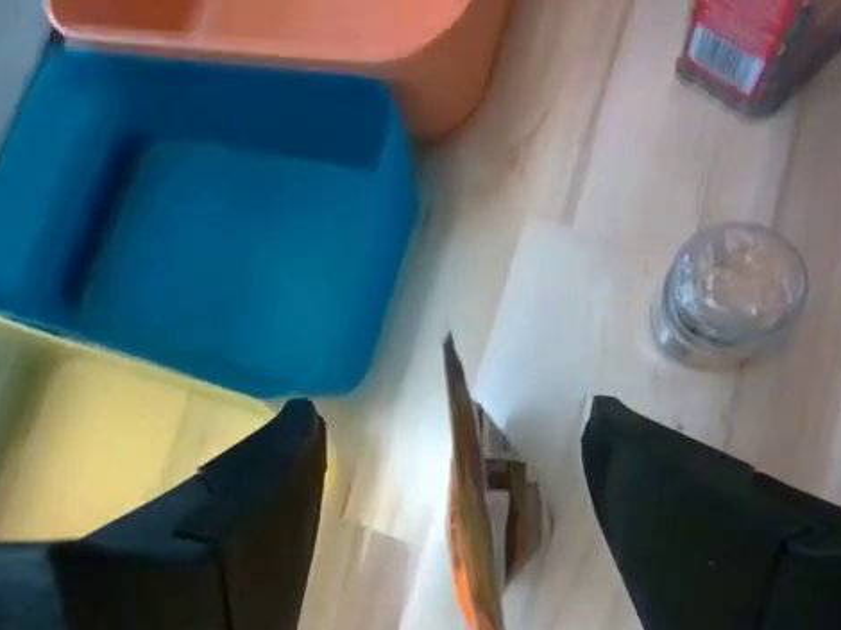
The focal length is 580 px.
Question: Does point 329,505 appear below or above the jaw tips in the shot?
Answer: Below.

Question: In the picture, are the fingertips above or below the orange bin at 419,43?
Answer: Below.

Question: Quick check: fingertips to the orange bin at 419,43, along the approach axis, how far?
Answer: 5.6 in.

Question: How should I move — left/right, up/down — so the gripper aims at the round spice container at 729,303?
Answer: 3.6 in to the right and 0.1 in up.

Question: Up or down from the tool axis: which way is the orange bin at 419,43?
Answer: Up.

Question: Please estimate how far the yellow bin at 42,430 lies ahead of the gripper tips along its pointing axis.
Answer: 6.8 in.

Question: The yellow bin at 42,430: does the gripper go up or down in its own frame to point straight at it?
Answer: Down.

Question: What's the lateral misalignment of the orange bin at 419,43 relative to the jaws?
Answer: 0.1 in to the left.

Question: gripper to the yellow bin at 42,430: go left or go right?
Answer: Left.

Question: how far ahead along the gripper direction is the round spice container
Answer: 2.9 in.

